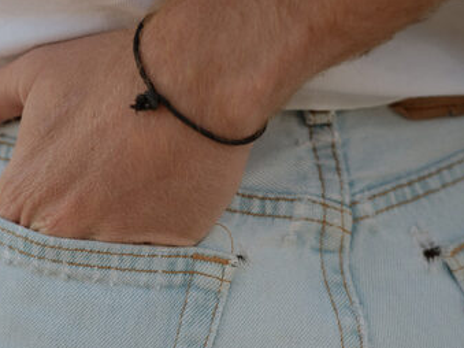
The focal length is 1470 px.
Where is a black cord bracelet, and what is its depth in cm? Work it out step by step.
Position in the image: (158, 99)
Edge pixels: (133, 54), (251, 143)
Size in pixels = √((251 - 133)² + (143 - 54)²) = 148 px
Real size ≈ 6.5 cm
Depth = focal length × real size / size in pixels = 1470 × 6.5 / 148 = 64.6 cm
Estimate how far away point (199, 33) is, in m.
0.639
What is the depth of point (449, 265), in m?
0.669
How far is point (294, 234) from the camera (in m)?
0.667
